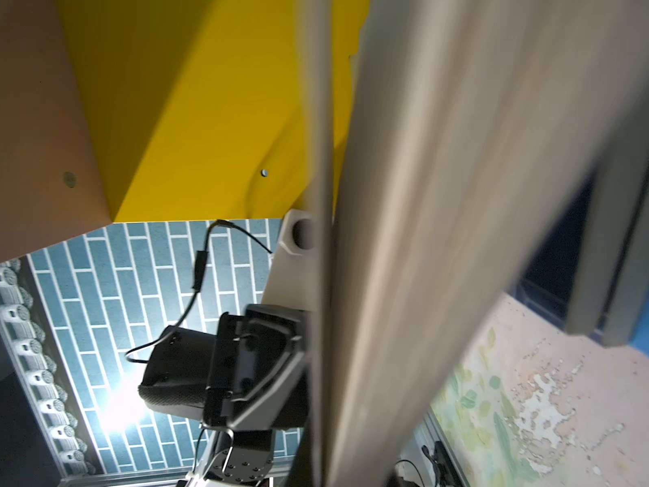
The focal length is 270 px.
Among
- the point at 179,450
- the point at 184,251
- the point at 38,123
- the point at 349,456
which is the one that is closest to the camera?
the point at 349,456

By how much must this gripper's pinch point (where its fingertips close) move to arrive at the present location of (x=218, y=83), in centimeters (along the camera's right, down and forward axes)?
(-8.4, -16.6, 12.0)

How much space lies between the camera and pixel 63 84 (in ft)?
0.647

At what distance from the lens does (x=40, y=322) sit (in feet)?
2.017

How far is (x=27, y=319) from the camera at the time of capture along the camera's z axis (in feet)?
2.007

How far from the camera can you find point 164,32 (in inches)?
8.00

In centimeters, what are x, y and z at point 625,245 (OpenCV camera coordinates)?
(7.6, 0.0, 6.6)

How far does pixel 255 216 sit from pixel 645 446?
1.097 ft

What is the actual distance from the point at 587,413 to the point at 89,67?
471 mm

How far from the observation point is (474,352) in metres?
0.387

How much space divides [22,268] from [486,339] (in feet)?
2.859

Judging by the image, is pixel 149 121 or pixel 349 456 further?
pixel 149 121

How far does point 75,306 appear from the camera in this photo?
61.0 cm

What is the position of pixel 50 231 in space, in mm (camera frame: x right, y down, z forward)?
(-175, -7, 182)

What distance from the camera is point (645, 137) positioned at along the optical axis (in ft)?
0.197

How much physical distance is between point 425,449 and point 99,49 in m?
0.660

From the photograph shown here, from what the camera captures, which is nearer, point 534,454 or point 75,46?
point 75,46

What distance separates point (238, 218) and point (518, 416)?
1.209 feet

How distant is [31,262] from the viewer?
584 mm

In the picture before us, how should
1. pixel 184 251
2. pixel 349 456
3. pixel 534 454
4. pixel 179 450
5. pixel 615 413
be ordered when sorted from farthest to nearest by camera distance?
pixel 179 450, pixel 184 251, pixel 534 454, pixel 615 413, pixel 349 456

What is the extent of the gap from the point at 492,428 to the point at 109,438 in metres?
0.873

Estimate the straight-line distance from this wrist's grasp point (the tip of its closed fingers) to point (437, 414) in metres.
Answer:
0.530

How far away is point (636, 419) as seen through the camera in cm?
18.8

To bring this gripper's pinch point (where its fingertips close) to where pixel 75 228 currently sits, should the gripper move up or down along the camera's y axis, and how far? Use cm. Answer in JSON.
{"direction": "up", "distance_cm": 6.3}

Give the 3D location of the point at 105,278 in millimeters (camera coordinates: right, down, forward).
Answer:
(-464, 70, 598)

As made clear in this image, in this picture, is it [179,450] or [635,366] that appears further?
[179,450]

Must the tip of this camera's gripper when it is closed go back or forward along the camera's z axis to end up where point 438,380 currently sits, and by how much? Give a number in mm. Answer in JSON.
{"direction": "back", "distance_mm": 21}
